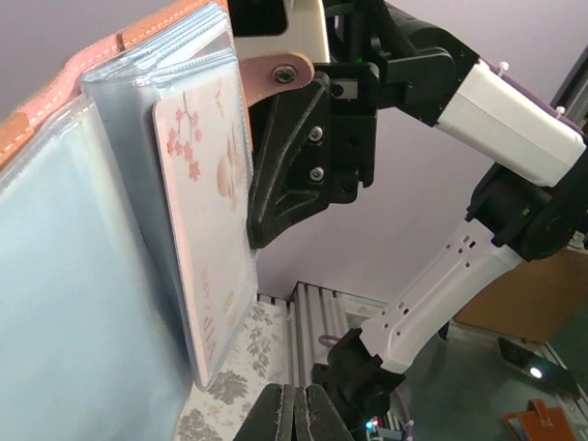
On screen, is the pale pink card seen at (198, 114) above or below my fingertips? Above
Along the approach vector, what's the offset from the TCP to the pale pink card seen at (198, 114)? About 4.9 centimeters
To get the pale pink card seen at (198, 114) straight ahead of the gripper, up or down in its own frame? Up
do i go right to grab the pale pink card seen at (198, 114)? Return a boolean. False
